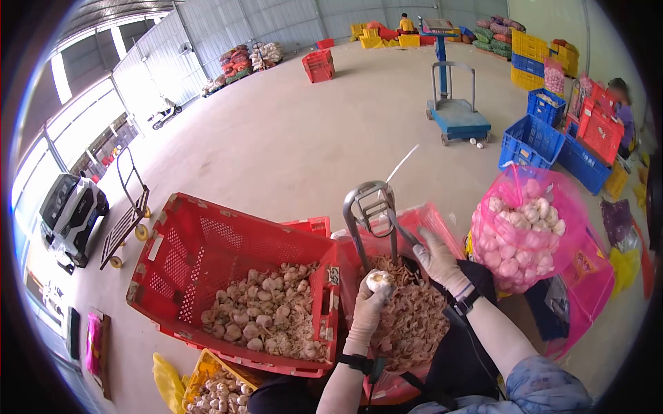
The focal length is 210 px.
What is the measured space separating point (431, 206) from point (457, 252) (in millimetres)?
222

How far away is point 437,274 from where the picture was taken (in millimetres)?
396

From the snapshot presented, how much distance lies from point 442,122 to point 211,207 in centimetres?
175.8

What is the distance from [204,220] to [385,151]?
1438 millimetres

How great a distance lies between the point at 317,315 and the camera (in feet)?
1.903

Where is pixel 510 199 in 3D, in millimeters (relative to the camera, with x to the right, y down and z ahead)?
(485, -9, 463)

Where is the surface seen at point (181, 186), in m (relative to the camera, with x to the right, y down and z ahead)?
(-2.073, -0.215, 2.230)

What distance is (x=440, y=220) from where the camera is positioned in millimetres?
761

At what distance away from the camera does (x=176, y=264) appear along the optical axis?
598mm

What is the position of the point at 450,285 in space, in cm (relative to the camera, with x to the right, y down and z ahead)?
(23.0, 17.3, 37.7)

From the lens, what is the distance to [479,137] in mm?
1566

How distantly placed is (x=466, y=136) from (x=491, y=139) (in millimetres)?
309

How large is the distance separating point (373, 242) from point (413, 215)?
0.189 m

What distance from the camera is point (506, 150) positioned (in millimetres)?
1136

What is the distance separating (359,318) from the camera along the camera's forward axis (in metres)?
0.411

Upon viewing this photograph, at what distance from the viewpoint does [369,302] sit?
1.388ft

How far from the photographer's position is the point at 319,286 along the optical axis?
0.652m
